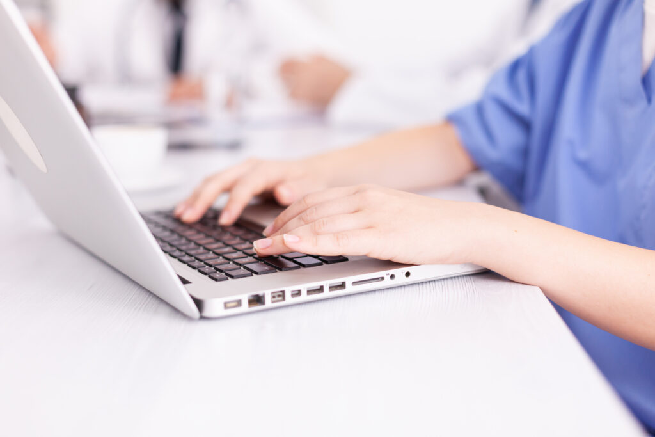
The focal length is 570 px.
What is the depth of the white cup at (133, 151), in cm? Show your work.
Endpoints: (93, 138), (167, 138)
Physical size ≈ 10.0 cm
Size in the image = 167 - 93 = 74 px
Distance = focal length * physical size / size in the image = 570 * 10.0 / 74 = 77.0 cm
